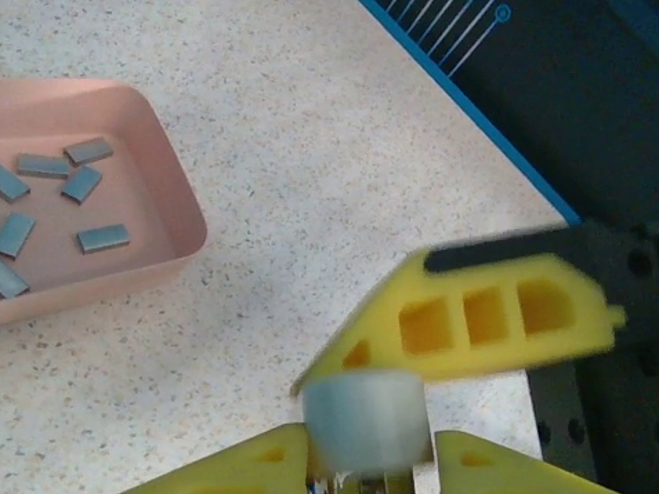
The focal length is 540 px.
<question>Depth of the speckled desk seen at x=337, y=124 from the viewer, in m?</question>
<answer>I'd estimate 0.494 m.</answer>
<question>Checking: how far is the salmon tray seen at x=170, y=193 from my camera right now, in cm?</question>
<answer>Looks like 34.3 cm.</answer>
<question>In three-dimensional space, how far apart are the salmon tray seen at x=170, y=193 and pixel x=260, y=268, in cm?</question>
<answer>Looks like 7.7 cm.</answer>
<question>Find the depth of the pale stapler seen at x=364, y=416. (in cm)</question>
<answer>Maybe 8.7 cm.</answer>
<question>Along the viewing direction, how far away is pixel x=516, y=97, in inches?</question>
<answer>24.2 in, roughly.</answer>
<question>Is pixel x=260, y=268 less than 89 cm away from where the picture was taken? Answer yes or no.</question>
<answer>Yes.</answer>
